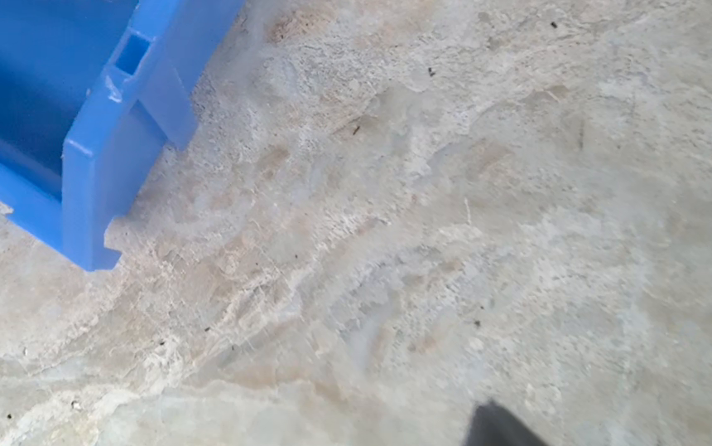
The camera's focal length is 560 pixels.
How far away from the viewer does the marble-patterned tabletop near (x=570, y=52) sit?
11.3 inches.
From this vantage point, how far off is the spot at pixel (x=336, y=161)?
10.6 inches.
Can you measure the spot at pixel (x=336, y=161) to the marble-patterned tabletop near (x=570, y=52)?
4.7 inches.
